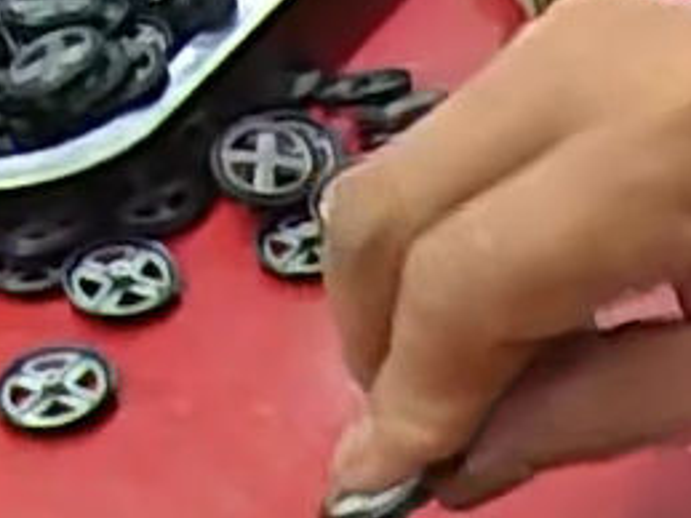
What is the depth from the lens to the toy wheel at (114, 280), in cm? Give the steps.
Edges: (63, 280), (180, 280)
Real span parallel to the image plane ~ 2.9 cm
Apparent span = 180 - 63 = 117 px
Focal length ~ 1800 px
Distance from the camera = focal length * real span / apparent span = 1800 * 2.9 / 117 = 44.6 cm
